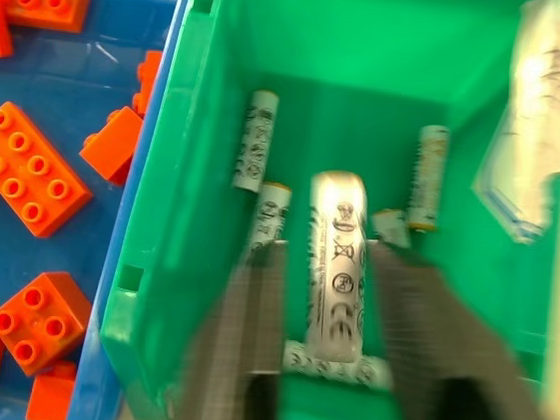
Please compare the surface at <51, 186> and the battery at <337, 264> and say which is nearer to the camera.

battery at <337, 264>

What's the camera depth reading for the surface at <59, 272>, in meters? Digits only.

0.184

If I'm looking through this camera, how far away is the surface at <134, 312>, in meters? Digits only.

0.105

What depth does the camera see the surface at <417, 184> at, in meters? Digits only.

0.192

